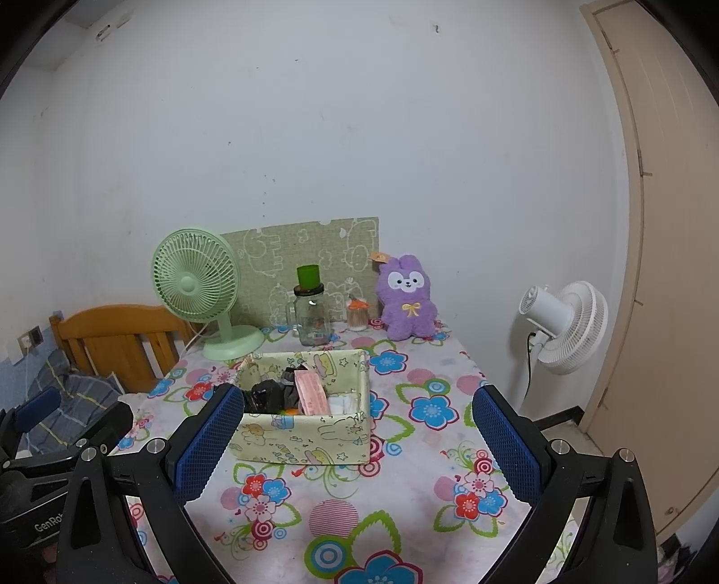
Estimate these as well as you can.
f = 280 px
Would a gripper nudging the white fan straight to the image's vertical midline push it left or right?
(A) right
(B) left
Answer:
B
Is the left half of the image free of the white fan?
(A) yes
(B) no
Answer:
A
